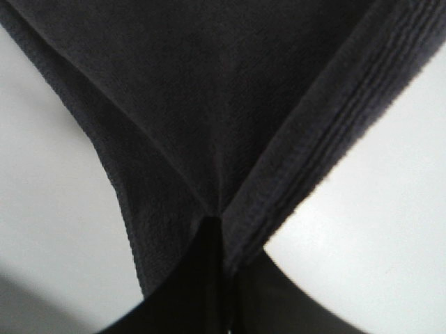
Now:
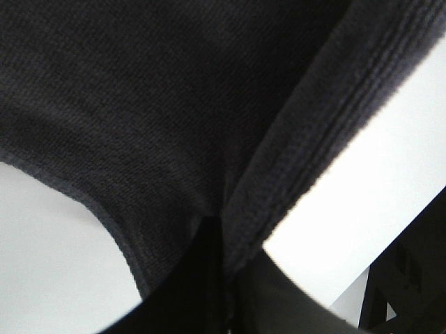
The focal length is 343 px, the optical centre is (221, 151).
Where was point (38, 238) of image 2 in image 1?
hidden
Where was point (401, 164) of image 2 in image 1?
out of view
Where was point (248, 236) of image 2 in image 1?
on the gripper
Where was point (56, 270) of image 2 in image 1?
hidden
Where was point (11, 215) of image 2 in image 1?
hidden
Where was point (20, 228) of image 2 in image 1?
hidden
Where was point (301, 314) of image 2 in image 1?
on the gripper
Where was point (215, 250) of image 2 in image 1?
on the gripper
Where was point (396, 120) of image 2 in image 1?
out of view
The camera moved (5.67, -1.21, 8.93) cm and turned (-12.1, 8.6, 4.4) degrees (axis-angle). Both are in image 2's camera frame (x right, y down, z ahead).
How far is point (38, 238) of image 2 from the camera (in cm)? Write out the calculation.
Same point in image 1: hidden, so can't triangulate
Depth by eye ≈ 15.1 cm
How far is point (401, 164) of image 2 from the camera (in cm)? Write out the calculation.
Same point in image 1: out of view, so can't triangulate
Depth by eye ≈ 18.9 cm
